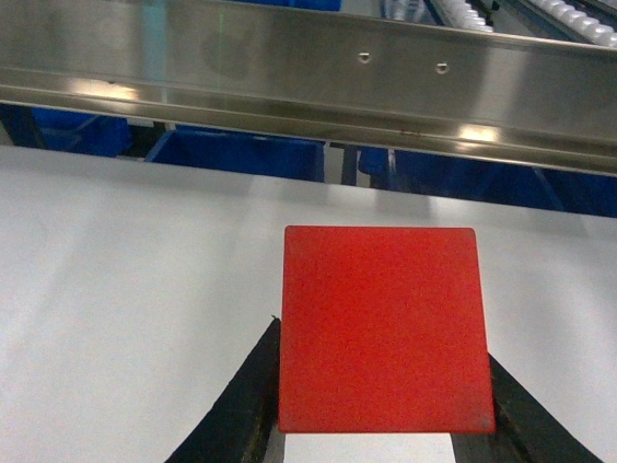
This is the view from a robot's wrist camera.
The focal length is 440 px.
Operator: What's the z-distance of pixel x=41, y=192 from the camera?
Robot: roughly 43.3 cm
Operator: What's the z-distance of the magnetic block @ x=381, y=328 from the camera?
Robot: roughly 7.4 cm
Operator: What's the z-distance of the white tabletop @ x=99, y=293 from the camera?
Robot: roughly 35.9 cm
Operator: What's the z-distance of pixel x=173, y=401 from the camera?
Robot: roughly 30.4 cm
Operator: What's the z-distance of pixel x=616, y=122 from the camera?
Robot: roughly 34.1 cm
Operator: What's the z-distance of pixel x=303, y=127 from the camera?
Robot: roughly 36.7 cm
